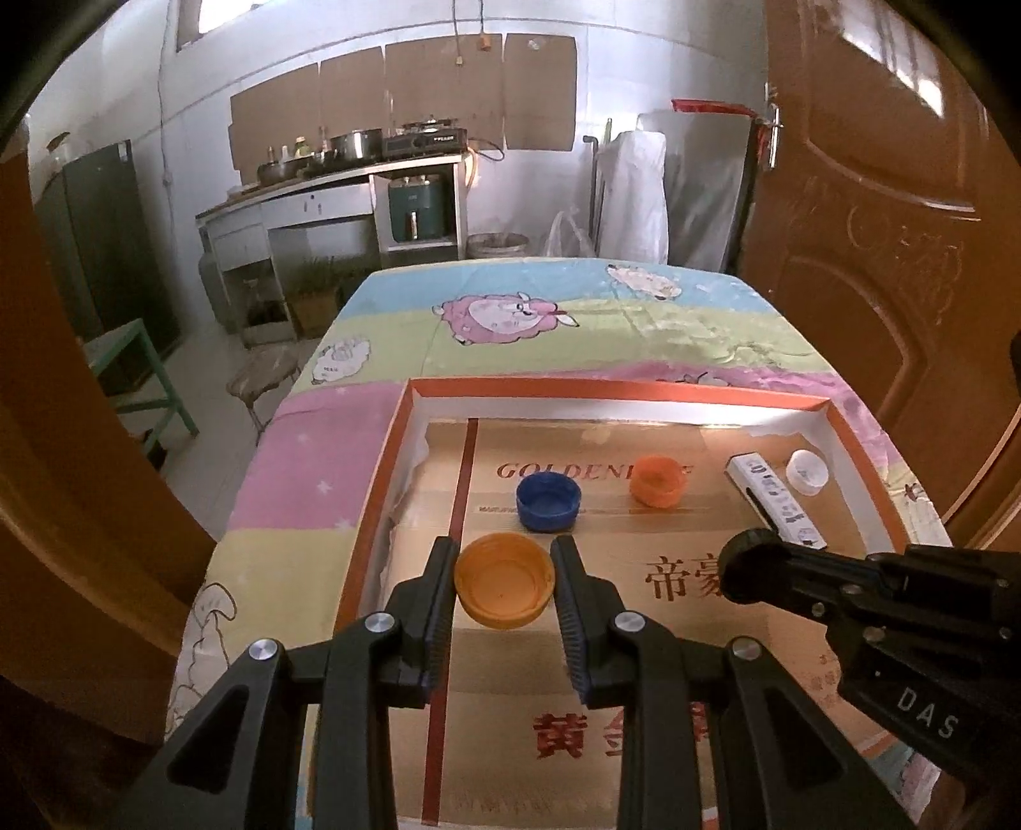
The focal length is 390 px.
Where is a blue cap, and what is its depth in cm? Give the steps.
Pixel: (547, 497)
Edge pixels: (516, 501), (580, 501)
Size in pixels = 580 - 516 = 64 px
Actual size ≈ 3.0 cm
Distance from the camera = focal length × actual size / size in pixels = 390 × 3.0 / 64 = 18.3 cm
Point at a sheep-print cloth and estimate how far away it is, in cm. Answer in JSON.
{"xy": [582, 318], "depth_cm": 34.7}
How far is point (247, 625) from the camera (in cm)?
14.6
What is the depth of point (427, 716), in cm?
12.6
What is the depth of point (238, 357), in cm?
157.7
